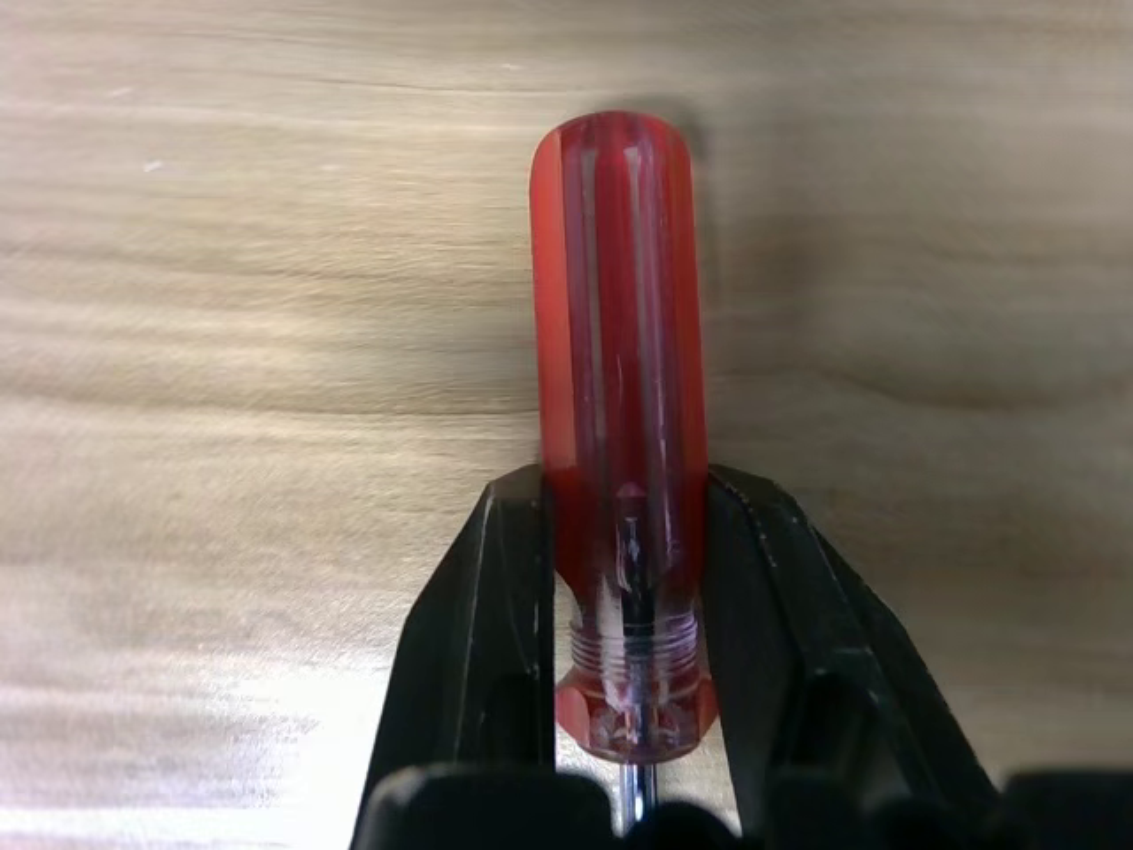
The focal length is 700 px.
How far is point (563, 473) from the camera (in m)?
0.094
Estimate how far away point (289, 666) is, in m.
0.114
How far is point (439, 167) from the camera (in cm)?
11.6
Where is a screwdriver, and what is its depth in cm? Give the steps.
Location: (611, 172)
Opposite edges: (544, 474), (705, 465)
Apparent span = sqrt((705 - 544)^2 + (474 - 465)^2) = 161 px
Actual span: about 2.2 cm
Distance = focal length * actual span / apparent span = 700 * 2.2 / 161 = 9.6 cm
